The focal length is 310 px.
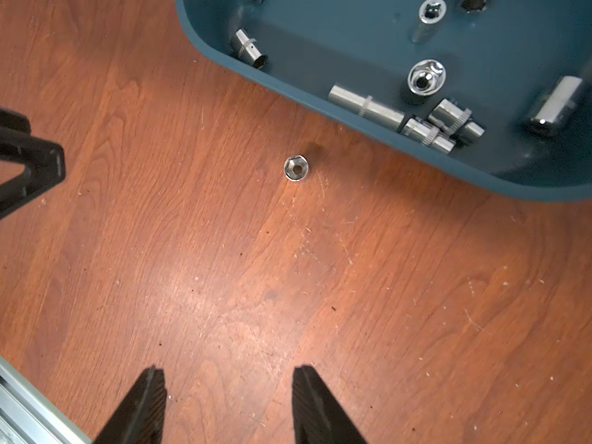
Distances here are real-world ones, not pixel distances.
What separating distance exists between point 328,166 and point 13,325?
1.125ft

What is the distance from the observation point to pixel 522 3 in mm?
210

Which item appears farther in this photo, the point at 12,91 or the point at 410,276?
the point at 12,91

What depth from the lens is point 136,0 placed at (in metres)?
0.239

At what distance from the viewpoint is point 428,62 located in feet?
0.659

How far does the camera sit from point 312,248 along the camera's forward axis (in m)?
0.231

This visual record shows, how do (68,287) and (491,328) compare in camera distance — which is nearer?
(491,328)

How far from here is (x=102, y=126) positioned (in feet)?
0.813

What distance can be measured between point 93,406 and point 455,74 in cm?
38.1

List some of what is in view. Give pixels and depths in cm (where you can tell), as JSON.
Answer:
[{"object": "storage box", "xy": [566, 179]}, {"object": "desktop", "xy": [233, 275], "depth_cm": 23.9}, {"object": "socket", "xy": [296, 167], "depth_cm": 22.7}]

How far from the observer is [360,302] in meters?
0.230

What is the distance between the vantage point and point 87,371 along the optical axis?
260mm

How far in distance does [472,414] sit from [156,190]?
0.267 meters

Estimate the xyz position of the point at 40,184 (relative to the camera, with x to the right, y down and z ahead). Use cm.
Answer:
(-10.2, -1.4, 10.5)

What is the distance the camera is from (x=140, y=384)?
7.9 centimetres

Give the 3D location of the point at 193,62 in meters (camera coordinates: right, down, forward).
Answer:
(-0.084, -0.121, 0.235)

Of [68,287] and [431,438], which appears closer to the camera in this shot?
[431,438]

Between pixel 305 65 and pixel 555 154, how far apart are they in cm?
15.3
